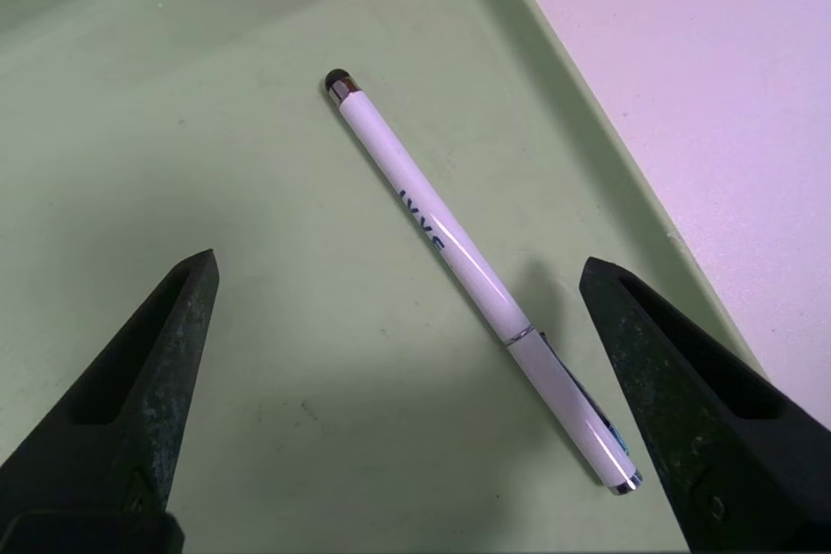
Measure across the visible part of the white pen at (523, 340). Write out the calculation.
Physical size ~ 13.8 cm
Edges: (328, 73), (633, 490)
Size in pixels = sqrt((633 - 328)**2 + (490 - 73)**2) = 517 px
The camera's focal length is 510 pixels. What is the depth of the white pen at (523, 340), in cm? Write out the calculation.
Distance = focal length * physical size / size in pixels = 510 * 13.8 / 517 = 13.6 cm
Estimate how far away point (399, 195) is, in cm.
14.6
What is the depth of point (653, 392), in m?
0.09
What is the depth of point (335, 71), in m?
0.15
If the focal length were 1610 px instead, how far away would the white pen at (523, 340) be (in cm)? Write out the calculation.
Distance = focal length * physical size / size in pixels = 1610 * 13.8 / 517 = 43.0 cm
